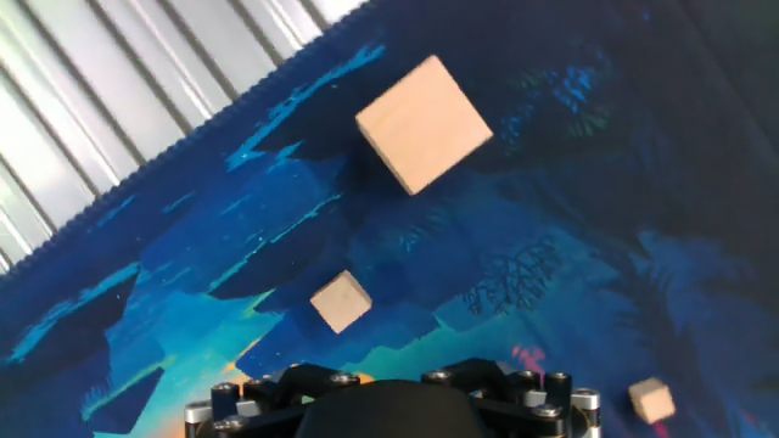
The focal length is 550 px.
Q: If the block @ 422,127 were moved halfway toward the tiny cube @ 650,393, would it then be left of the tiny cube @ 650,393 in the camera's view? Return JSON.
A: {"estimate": "yes"}
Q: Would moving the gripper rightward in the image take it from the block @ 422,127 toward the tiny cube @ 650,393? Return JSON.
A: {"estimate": "yes"}
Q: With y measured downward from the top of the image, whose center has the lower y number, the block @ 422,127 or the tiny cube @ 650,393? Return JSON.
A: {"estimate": "the block"}
